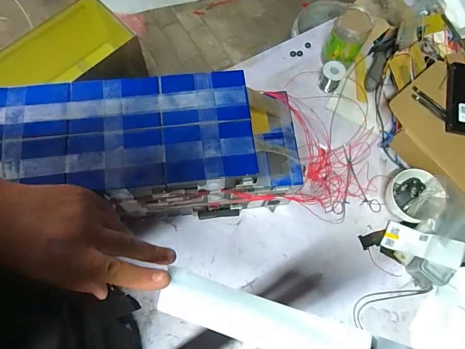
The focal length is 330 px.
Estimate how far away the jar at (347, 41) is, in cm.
79.4
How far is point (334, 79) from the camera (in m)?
0.79
